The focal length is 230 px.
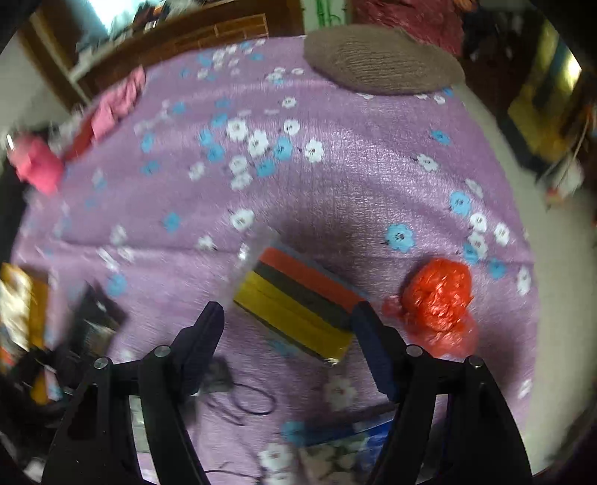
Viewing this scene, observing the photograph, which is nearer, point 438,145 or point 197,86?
point 438,145

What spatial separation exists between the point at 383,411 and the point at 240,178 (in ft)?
0.746

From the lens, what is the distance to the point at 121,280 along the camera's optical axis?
0.594ft

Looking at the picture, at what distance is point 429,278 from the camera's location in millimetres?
127

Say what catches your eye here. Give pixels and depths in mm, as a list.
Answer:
- red plastic bag (438, 298): 121 mm

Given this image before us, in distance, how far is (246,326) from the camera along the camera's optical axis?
157 mm

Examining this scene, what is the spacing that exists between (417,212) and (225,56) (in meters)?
0.420

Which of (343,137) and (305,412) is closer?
(305,412)

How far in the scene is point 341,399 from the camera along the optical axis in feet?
0.428

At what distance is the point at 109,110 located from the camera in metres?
0.271

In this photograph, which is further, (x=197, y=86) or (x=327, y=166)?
(x=197, y=86)

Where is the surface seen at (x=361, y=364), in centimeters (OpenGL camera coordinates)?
(5.2, -8.3, -13.8)

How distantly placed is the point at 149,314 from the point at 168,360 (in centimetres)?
12.7

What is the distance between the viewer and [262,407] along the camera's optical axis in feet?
0.440

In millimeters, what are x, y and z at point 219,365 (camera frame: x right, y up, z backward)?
(-49, -88, -147)

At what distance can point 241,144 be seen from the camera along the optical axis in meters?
0.218

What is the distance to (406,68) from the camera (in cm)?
20.3

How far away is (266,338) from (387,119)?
0.822 ft
